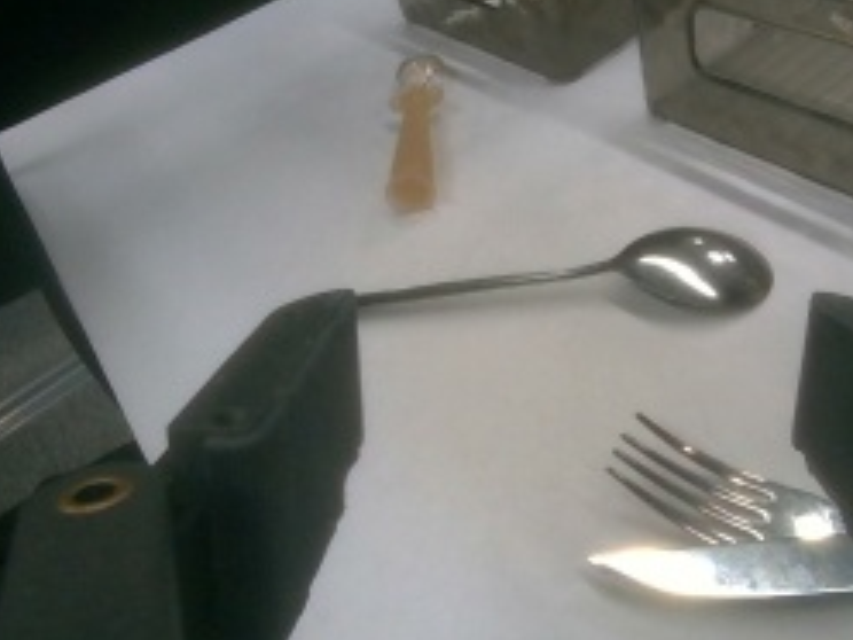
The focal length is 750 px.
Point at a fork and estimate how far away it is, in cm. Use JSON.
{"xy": [727, 504], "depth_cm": 19.9}
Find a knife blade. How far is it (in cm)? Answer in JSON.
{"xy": [779, 569], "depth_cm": 18.1}
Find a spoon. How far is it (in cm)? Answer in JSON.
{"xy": [696, 266], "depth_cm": 25.5}
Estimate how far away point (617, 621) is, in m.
0.18
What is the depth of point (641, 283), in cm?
25.7
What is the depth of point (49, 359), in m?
1.28
